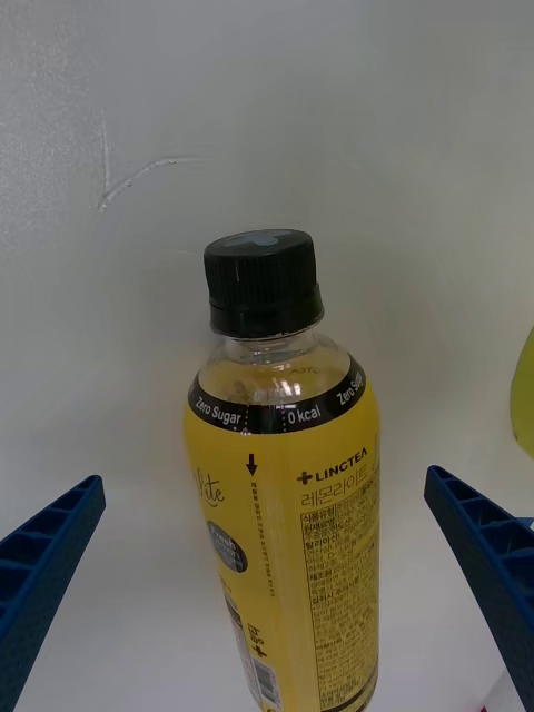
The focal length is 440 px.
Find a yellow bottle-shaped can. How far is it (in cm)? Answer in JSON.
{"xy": [285, 501], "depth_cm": 11.9}
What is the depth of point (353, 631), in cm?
15.5
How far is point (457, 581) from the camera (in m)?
0.29
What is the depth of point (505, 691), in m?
0.38
